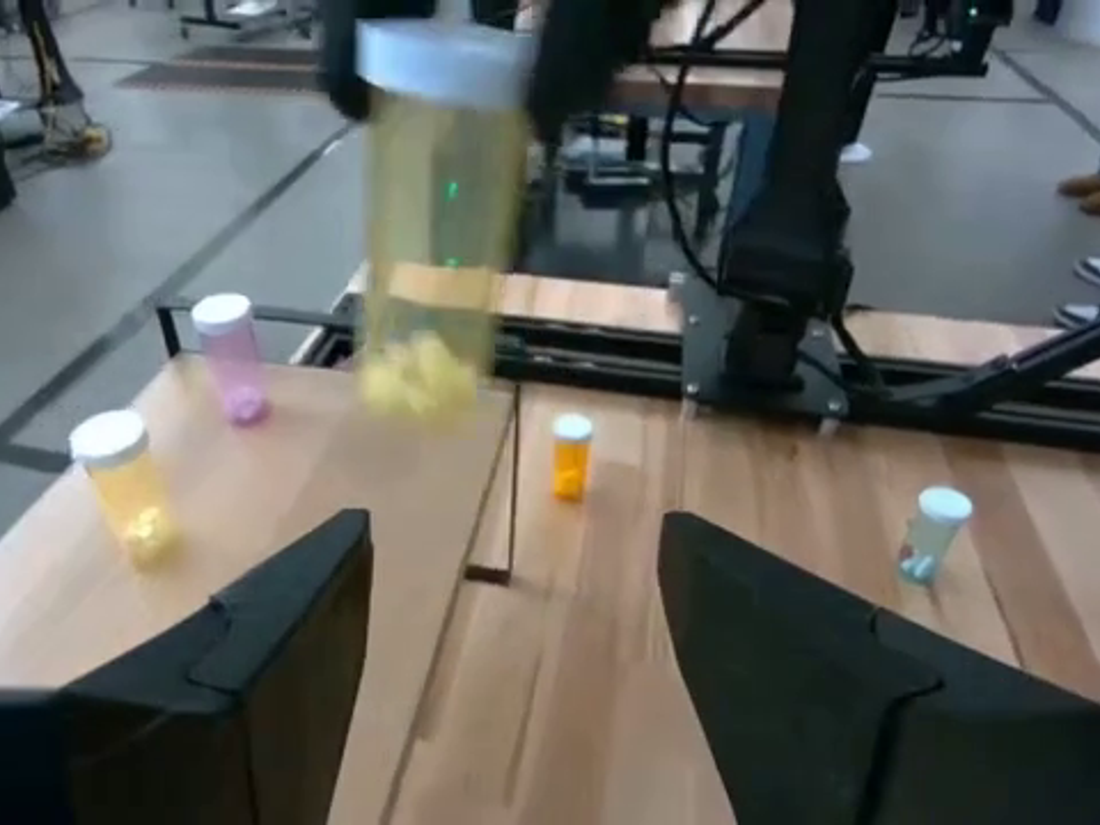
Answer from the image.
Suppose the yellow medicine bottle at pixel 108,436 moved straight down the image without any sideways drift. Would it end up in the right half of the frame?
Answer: No.
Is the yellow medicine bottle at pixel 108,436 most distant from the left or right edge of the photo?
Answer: Right.
